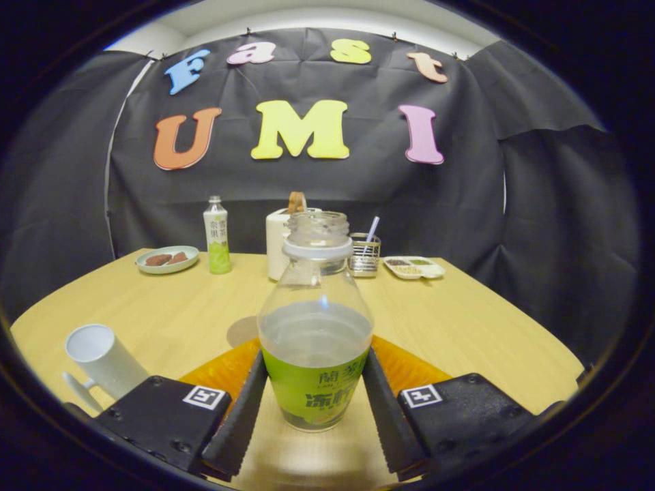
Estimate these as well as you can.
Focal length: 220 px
What is the distance between the camera and the orange coaster at pixel [228, 372]?
Options: 8.6 centimeters | 42.2 centimeters | 24.9 centimeters | 14.6 centimeters
8.6 centimeters

what depth is the bottle at pixel [315, 320] at
Options: 9.5 centimeters | 16.7 centimeters | 5.4 centimeters | 3.0 centimeters
9.5 centimeters

Compute the depth of the spot at [321, 101] in camera coordinates.
Options: 66.2 centimeters | 31.9 centimeters
66.2 centimeters

